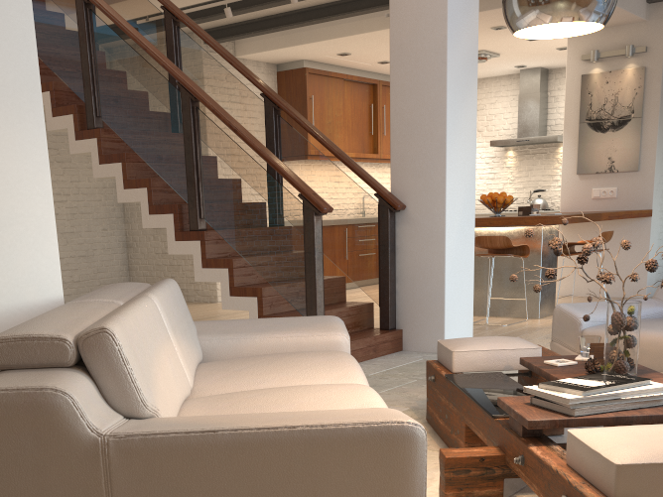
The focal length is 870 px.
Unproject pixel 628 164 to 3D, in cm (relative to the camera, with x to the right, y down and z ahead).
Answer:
(311, -83, 967)

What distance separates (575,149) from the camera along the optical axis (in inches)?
395

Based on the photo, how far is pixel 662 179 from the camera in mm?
9766

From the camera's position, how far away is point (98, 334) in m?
2.24

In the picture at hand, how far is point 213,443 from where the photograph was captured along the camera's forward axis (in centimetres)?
201

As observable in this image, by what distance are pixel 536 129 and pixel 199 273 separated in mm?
7773

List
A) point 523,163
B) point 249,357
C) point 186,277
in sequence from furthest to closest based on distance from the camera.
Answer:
point 523,163
point 186,277
point 249,357

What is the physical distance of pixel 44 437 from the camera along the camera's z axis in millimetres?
1977

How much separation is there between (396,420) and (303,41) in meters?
8.72

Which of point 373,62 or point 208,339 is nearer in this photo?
point 208,339

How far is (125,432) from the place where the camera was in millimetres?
2025

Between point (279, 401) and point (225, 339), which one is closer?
point (279, 401)

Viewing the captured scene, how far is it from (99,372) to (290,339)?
5.84 feet

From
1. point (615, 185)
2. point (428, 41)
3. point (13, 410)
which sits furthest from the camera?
point (615, 185)

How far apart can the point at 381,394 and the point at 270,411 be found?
235 cm

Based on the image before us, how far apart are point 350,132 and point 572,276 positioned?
12.3ft

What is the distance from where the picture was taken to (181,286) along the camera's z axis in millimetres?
10955

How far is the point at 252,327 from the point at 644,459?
2327mm

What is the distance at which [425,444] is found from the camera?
6.82 ft

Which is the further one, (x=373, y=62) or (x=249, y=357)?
(x=373, y=62)

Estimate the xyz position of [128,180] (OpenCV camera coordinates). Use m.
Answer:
(-1.50, -0.49, 6.63)

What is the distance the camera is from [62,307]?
9.64 ft

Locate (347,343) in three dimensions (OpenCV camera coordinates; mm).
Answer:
(76, 431, 3996)
